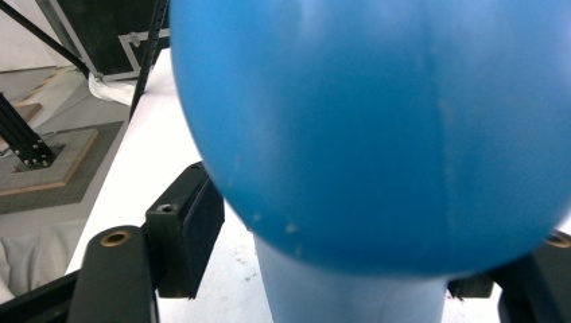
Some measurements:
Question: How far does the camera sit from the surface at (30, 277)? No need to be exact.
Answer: 0.32m

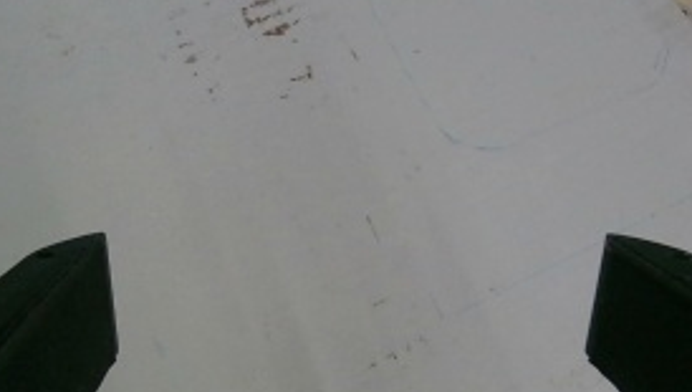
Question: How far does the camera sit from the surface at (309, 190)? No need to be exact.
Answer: 0.30m

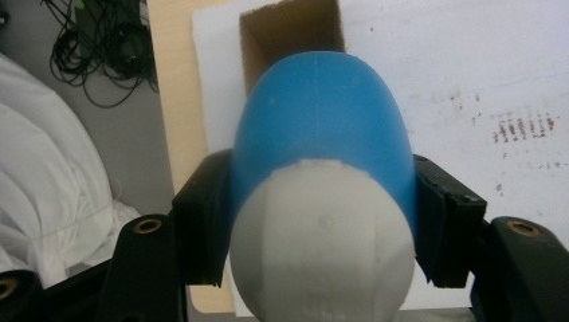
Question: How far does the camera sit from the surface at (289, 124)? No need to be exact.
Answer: 0.08m

